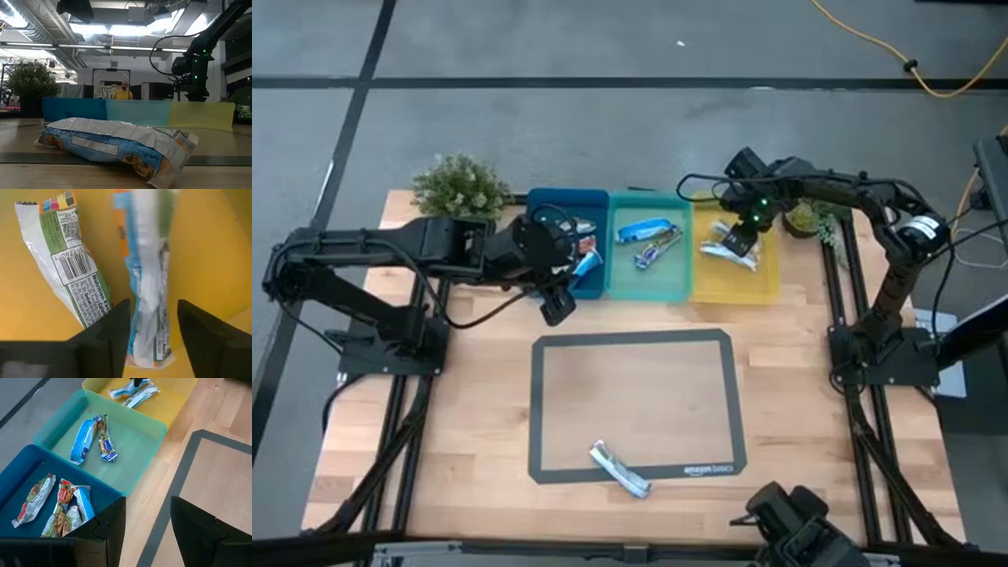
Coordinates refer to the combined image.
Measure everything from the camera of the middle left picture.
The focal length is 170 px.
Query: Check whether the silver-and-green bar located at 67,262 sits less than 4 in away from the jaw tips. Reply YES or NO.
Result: YES
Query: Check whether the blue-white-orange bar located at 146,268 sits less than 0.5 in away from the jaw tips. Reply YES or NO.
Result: NO
